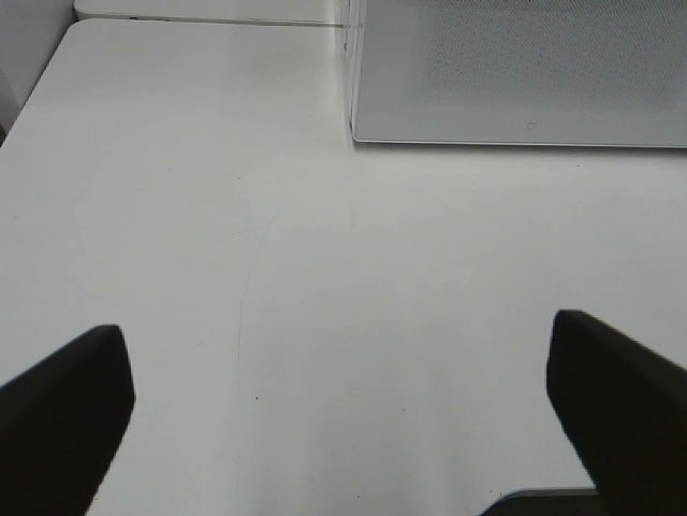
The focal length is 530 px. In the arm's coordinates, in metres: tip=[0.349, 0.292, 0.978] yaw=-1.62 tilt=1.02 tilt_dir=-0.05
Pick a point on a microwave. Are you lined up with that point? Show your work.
Microwave: pixel (497, 72)
Where the gripper would land if lowered vertically: below the picture
Error right in the picture ≈ 0.145 m
Error up in the picture ≈ 0.366 m
Picture right, in the arm's axes = (cos(yaw), sin(yaw)) = (cos(-1.62), sin(-1.62)) = (-0.049, -0.999)
Picture up, in the arm's axes = (-sin(yaw), cos(yaw)) = (0.999, -0.049)
Move = error right × picture right + error up × picture up = 0.145 × (-0.049, -0.999) + 0.366 × (0.999, -0.049) = (0.359, -0.163) m
New position = tip + move = (0.349, 0.292) + (0.359, -0.163) = (0.708, 0.129) m
Length of the move = √(0.359² + (-0.163)²) = 0.394 m
Lined up (within 0.02 m)? 0.394 ≥ 0.02, so no
